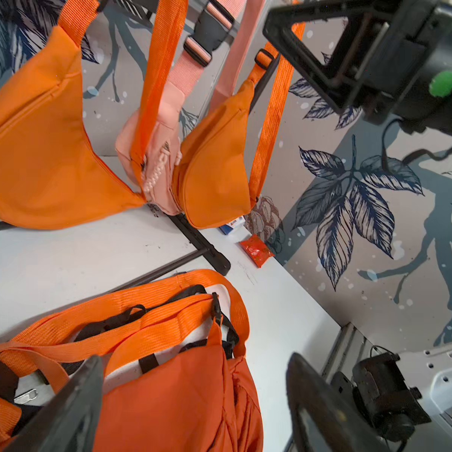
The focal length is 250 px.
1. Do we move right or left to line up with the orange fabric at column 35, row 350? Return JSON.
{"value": "left"}
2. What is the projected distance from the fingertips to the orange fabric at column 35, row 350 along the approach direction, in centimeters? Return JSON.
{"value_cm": 11.6}
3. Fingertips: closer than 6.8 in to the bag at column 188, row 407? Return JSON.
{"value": false}
